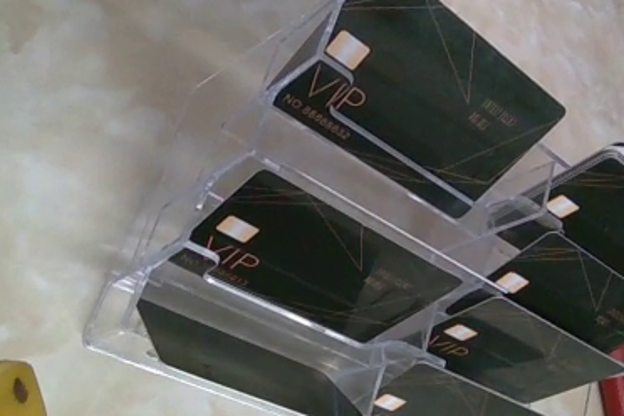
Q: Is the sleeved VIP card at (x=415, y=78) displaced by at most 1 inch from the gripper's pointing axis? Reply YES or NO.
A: YES
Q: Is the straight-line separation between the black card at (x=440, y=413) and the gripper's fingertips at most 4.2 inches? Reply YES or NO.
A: NO
